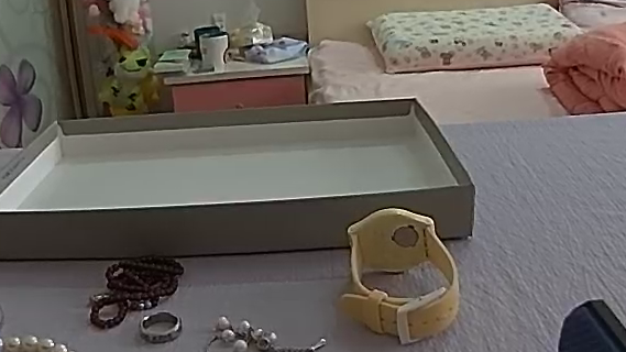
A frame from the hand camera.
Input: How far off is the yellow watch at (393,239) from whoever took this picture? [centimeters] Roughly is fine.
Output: 36
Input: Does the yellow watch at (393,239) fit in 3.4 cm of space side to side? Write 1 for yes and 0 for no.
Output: 0
